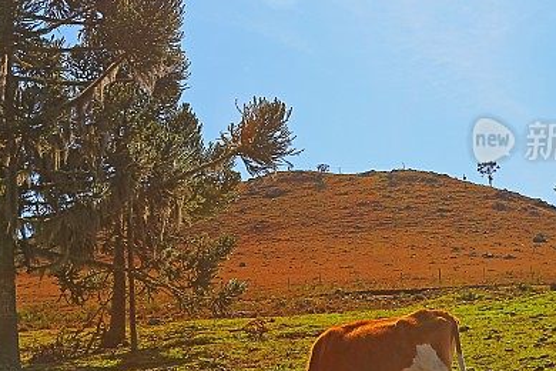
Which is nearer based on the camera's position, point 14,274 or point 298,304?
point 14,274

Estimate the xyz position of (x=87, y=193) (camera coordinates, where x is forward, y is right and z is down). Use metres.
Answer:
(20.35, -4.70, 0.19)

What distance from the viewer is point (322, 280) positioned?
5786cm

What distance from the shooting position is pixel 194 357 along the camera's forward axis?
22.3 meters

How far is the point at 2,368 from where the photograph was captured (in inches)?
793

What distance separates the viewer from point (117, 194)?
67.0ft

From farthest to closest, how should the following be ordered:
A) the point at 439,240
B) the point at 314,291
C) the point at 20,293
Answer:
the point at 439,240 → the point at 20,293 → the point at 314,291

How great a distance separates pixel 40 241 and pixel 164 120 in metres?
6.70

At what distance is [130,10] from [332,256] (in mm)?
50552

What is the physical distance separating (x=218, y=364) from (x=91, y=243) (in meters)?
4.47

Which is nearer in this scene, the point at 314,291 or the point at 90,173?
the point at 90,173

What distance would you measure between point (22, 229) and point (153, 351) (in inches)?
235

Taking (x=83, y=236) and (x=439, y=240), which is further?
(x=439, y=240)

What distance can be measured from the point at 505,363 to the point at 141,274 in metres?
10.8

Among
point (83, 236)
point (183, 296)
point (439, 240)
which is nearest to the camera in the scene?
point (83, 236)

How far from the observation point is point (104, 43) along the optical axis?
21404 mm

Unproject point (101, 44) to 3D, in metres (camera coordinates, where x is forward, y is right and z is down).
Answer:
(21.54, -4.63, -3.69)

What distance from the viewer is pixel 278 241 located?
7929 centimetres

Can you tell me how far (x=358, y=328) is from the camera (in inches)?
467

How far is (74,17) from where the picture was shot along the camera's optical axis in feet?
73.8

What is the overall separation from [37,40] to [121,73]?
8.02ft

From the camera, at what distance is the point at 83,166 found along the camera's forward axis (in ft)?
68.0

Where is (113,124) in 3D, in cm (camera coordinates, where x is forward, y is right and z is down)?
(2106, -421, -155)
